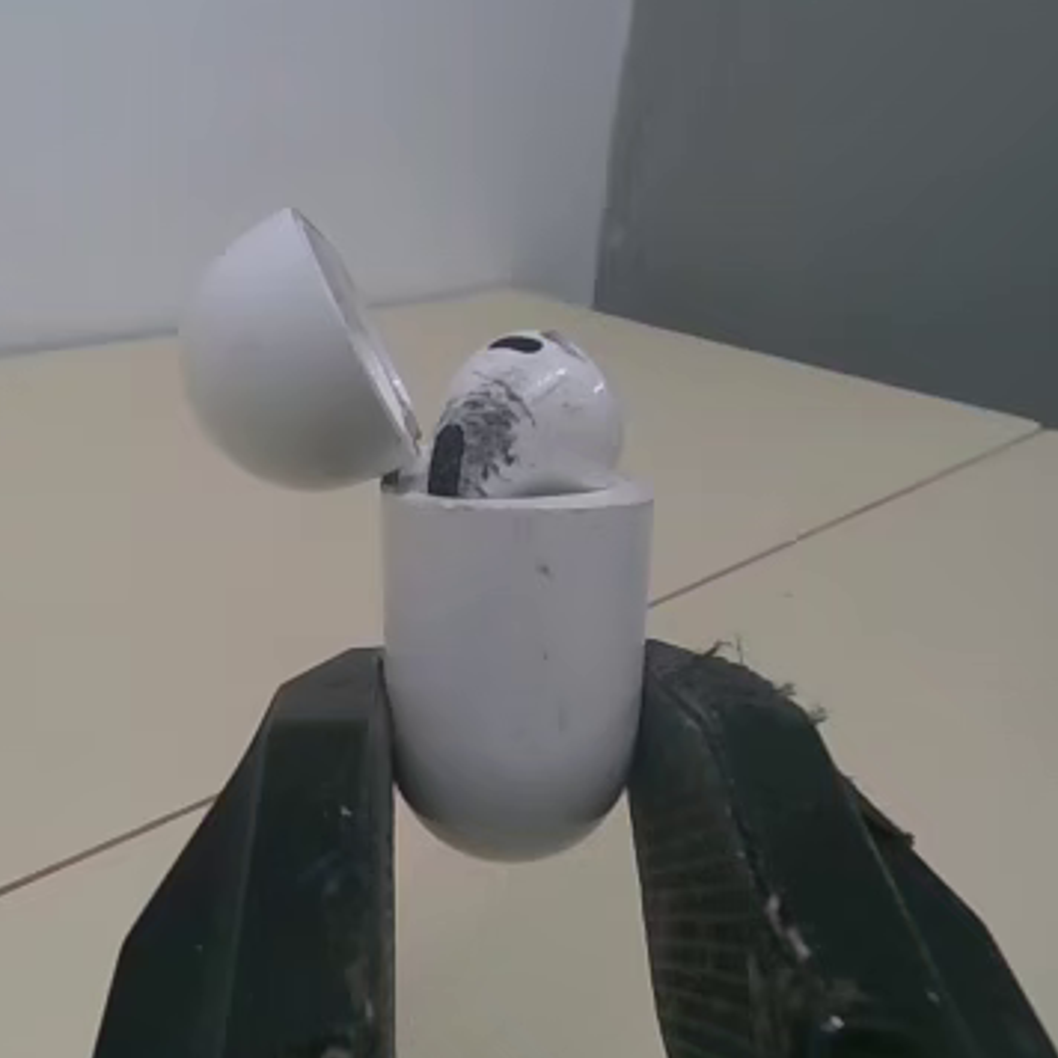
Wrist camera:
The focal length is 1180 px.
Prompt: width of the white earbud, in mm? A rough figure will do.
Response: Around 13 millimeters

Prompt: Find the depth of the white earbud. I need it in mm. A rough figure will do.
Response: Around 82 millimeters

